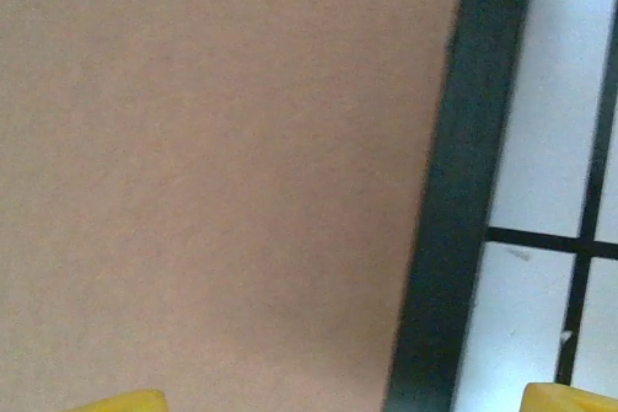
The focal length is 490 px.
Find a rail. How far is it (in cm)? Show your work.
Pixel: (461, 241)
Endpoints: (418, 222), (484, 234)
Apparent size = √((484 − 418)² + (234 − 222)²) = 67 px
True size ≈ 1.6 cm
Depth = focal length × true size / apparent size = 490 × 1.6 / 67 = 11.7 cm
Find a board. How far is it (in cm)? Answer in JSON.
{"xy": [186, 155], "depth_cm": 15.5}
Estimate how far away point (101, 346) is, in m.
0.16
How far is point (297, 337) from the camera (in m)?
0.14
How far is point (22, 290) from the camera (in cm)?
17.4
